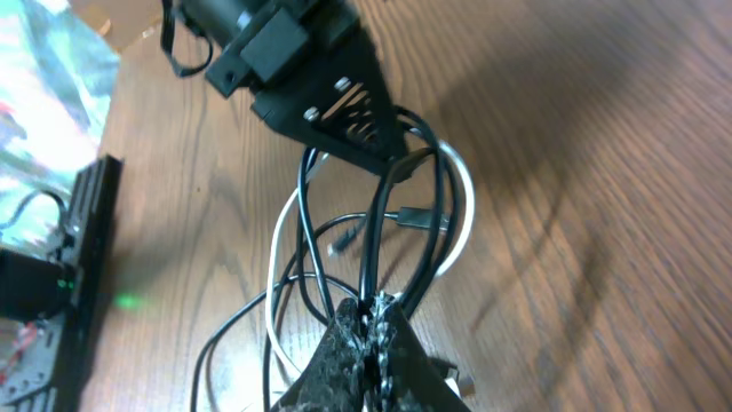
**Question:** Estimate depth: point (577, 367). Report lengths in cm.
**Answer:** approx. 19.9 centimetres

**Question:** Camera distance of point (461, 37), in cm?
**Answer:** approx. 35.4 centimetres

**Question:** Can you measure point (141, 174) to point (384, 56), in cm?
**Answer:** approx. 35.3 centimetres

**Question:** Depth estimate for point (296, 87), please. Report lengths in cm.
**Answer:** approx. 17.1 centimetres

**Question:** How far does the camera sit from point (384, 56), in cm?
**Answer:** approx. 38.9 centimetres

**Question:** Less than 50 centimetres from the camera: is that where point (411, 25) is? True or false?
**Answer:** true

